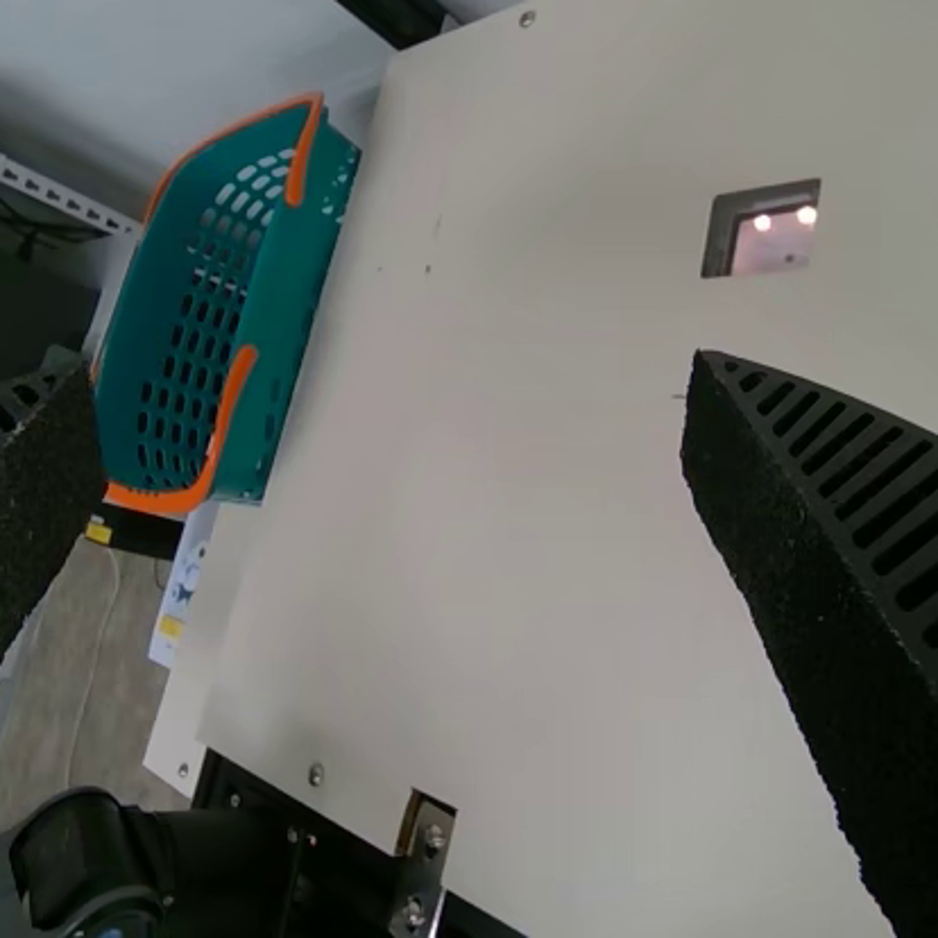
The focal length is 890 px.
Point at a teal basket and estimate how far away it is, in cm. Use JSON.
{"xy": [207, 338], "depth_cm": 93.9}
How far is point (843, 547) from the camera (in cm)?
8.0
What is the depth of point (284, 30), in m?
0.930
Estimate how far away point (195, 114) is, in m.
1.165
